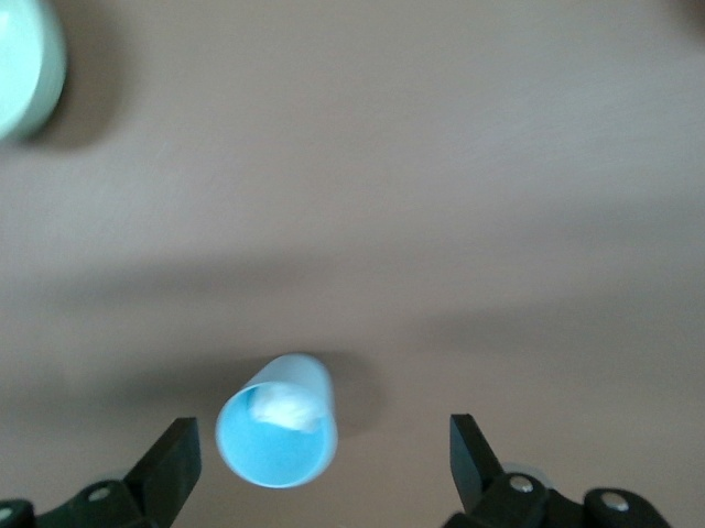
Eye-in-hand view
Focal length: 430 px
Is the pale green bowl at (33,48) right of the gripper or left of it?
My answer: left.

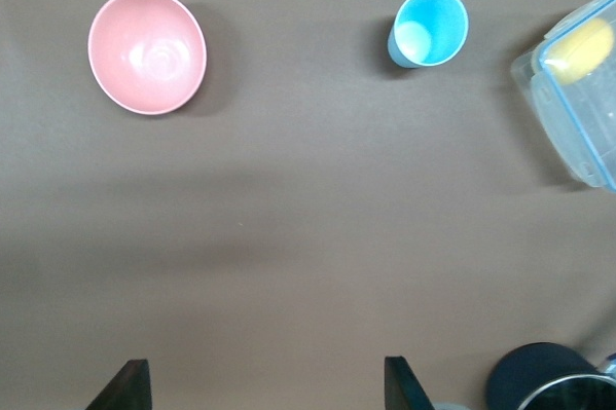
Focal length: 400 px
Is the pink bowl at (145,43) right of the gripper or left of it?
My answer: left.

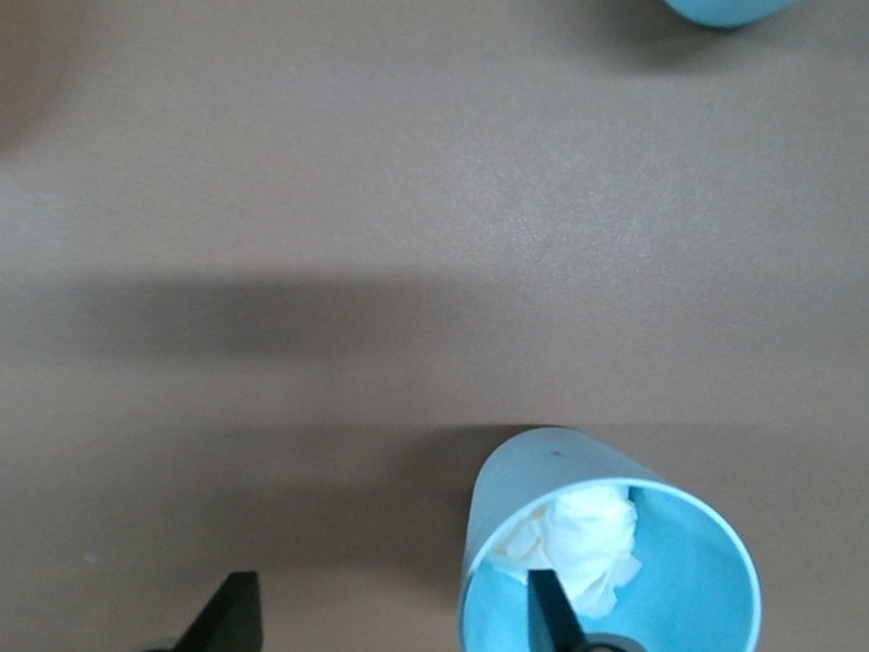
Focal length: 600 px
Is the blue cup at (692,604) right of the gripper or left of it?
My answer: right.

